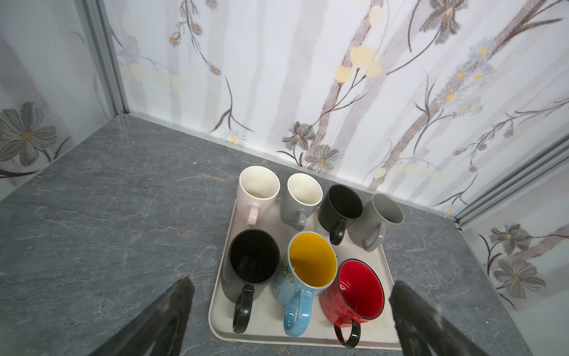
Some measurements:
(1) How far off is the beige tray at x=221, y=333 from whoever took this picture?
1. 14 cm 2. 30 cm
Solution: 2. 30 cm
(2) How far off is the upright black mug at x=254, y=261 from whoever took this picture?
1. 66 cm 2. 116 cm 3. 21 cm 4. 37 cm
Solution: 4. 37 cm
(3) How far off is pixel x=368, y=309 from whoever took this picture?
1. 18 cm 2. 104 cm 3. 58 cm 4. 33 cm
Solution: 4. 33 cm
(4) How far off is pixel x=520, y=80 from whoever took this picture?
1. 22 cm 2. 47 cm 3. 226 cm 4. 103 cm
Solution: 2. 47 cm
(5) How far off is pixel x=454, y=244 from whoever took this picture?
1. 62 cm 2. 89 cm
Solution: 1. 62 cm
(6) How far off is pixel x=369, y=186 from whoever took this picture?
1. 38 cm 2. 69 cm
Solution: 2. 69 cm
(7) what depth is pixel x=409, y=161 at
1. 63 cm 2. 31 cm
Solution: 1. 63 cm
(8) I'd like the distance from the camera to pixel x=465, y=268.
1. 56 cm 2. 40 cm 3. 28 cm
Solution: 1. 56 cm
